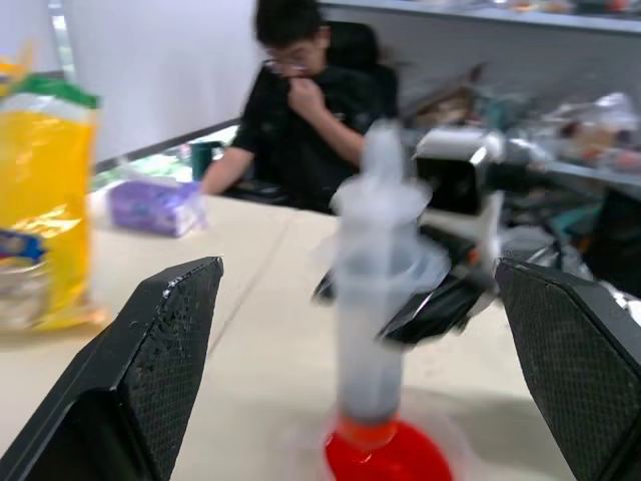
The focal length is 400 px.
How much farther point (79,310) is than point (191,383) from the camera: 316 mm.
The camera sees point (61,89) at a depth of 391 mm.
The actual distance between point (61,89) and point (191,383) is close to 432 mm.
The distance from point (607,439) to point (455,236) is 178 mm.
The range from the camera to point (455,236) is 233 mm.
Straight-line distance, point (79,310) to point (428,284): 367 mm.
